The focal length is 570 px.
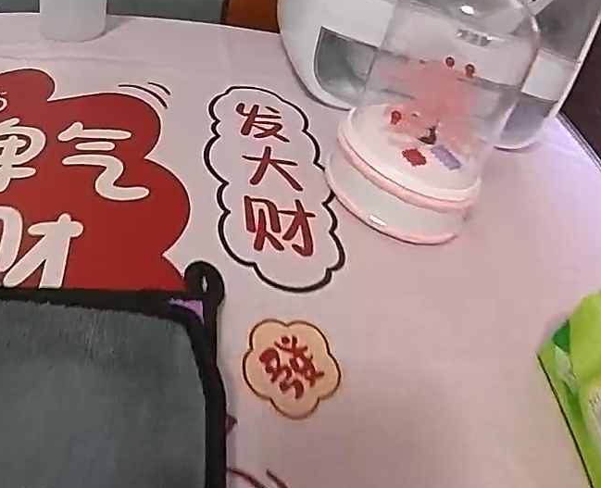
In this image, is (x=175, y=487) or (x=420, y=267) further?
(x=420, y=267)

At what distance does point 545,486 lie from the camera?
0.884 ft

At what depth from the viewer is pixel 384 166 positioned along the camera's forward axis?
35.0 centimetres

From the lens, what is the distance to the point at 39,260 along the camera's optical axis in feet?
0.907

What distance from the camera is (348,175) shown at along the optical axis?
36.9 centimetres

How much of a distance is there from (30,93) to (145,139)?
0.108m

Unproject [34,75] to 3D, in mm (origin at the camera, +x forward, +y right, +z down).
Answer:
(413, -205, -146)

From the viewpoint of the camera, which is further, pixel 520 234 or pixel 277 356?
pixel 520 234

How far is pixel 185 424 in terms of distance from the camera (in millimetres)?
217

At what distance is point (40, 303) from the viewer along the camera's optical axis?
244 millimetres

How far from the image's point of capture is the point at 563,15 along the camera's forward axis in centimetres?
42.4

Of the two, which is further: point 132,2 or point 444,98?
point 132,2

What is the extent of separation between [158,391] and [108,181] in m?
0.162

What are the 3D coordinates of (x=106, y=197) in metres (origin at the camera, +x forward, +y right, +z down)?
(0.325, -0.114, -0.030)

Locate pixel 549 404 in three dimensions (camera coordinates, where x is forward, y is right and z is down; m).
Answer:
(0.311, 0.156, 0.086)

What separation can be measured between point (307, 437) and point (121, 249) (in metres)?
0.141

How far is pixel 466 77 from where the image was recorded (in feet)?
1.074

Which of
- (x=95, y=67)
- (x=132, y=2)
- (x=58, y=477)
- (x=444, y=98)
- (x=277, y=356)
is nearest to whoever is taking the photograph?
(x=58, y=477)

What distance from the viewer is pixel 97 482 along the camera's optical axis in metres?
0.188

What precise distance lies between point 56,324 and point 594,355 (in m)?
0.285

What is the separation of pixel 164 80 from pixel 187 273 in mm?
222

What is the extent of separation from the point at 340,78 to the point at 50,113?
0.228 metres

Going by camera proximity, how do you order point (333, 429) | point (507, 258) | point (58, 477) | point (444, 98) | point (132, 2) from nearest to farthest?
point (58, 477) < point (333, 429) < point (444, 98) < point (507, 258) < point (132, 2)
